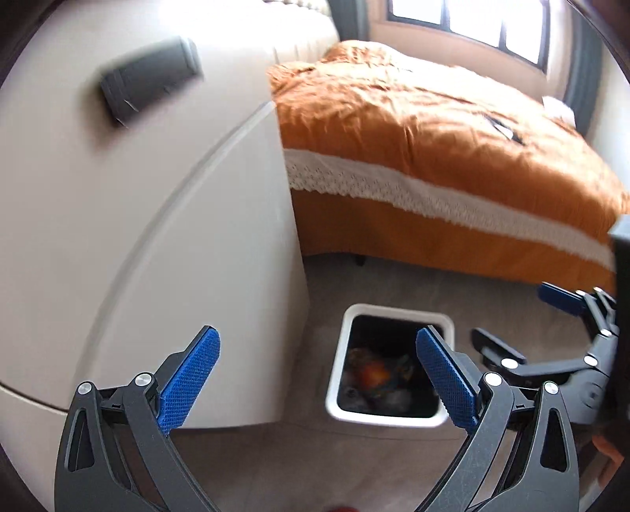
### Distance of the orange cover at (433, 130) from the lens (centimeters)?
39.3 centimeters from the camera.

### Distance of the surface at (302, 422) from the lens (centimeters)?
54.7 centimeters from the camera.

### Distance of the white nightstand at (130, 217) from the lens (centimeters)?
9.8 centimeters from the camera.

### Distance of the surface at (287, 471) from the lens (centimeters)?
46.6 centimeters from the camera.

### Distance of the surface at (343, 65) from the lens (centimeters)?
78.2 centimeters from the camera.

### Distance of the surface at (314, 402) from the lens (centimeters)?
57.9 centimeters from the camera.

